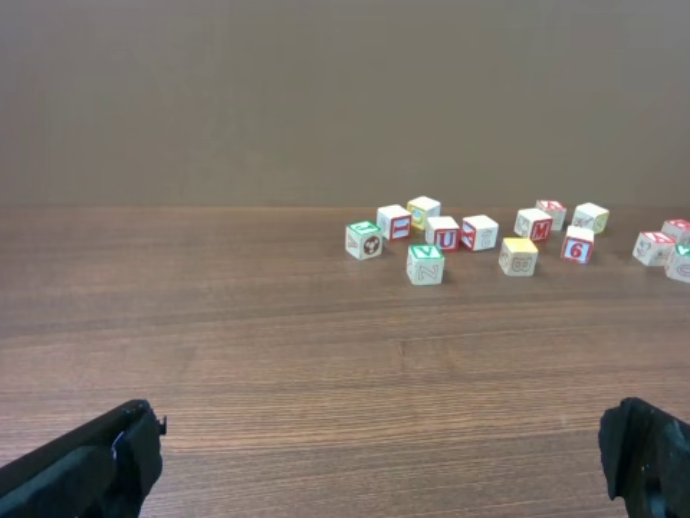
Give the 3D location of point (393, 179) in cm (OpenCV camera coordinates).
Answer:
(6.6, -10.7, 62.5)

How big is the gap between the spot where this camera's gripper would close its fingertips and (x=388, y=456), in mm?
217

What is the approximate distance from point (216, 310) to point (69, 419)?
0.140 metres

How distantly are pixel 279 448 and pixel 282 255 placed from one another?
0.254 meters

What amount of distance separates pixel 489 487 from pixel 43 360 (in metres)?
0.334

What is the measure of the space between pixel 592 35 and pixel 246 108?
0.428 m

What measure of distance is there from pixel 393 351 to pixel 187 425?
15.9 centimetres

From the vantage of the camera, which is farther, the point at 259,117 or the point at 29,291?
the point at 259,117

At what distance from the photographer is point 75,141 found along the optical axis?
0.590 m

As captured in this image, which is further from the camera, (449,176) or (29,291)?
(449,176)

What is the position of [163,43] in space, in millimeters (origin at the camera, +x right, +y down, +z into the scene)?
(-201, -239, 536)

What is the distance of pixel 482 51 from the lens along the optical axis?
0.543 metres

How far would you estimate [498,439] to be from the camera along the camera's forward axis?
30.0cm

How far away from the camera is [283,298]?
1.461 ft

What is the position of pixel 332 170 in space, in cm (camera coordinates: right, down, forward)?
(-1.5, -11.5, 61.5)

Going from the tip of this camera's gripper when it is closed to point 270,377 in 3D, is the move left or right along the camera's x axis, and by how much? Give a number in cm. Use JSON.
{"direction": "left", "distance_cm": 6.2}

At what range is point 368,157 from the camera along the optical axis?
60.8 centimetres

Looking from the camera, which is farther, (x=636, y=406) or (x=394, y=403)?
(x=394, y=403)

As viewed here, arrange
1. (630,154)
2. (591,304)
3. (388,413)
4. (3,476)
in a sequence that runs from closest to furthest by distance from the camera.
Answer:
1. (3,476)
2. (388,413)
3. (591,304)
4. (630,154)

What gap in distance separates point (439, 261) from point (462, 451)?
20.6cm

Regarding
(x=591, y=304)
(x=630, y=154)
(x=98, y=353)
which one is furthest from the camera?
(x=630, y=154)

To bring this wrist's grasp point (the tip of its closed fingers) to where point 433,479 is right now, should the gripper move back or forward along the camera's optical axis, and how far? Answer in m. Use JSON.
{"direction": "forward", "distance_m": 0.182}

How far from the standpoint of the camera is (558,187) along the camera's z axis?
64.0 centimetres

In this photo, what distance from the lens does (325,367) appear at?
14.29 inches

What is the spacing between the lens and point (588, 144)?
0.607 m

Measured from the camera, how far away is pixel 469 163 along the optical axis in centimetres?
61.6

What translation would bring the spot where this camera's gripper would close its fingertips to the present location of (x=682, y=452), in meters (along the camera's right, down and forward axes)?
(0.046, -0.003, -0.025)
